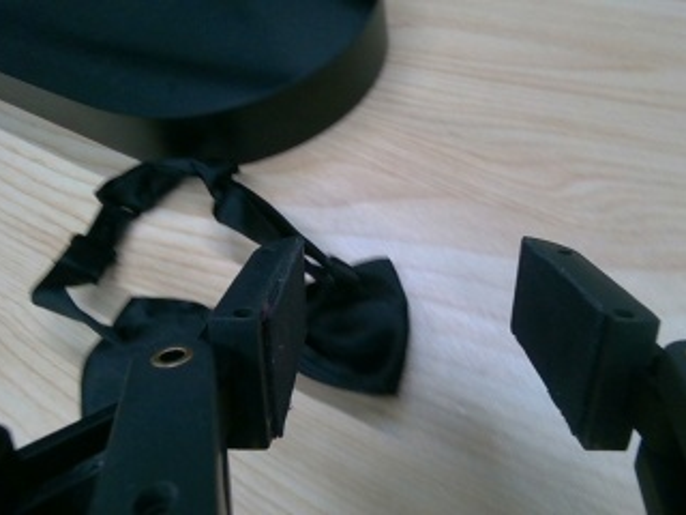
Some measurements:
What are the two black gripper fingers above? A pale wood-grain surface
Along the viewing direction, how far away is the pale wood-grain table seen at <614, 129>, in mm? Answer in JSON. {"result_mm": 177}
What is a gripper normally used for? Grasping and holding objects
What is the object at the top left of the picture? A black object with a rounded edge
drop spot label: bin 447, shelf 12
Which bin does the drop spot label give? The label gives bin 447.
